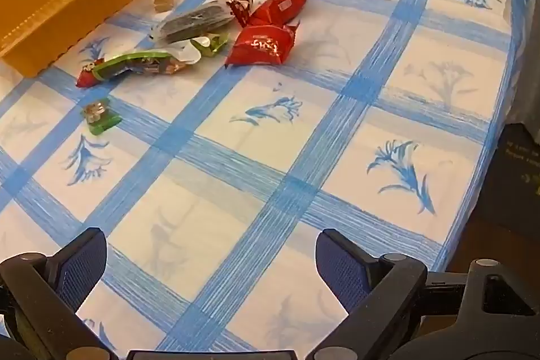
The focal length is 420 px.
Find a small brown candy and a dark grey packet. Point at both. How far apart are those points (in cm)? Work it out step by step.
Small brown candy: at (162, 2), depth ≈ 47.9 cm
Dark grey packet: at (193, 22), depth ≈ 40.4 cm
Gap in the image plane ≈ 6.1 cm
Depth gap = 47.9 - 40.4 = 7.5 cm
Straight-line distance = √(gap in the image plane² + depth gap²) = √(6.1² + 7.5²) = 9.7 cm
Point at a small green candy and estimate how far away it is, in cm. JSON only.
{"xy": [99, 114], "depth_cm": 37.9}
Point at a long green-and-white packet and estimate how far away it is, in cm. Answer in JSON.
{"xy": [144, 63], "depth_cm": 39.3}
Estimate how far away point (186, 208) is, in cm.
30.5
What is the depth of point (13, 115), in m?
0.443
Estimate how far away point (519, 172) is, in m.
0.928
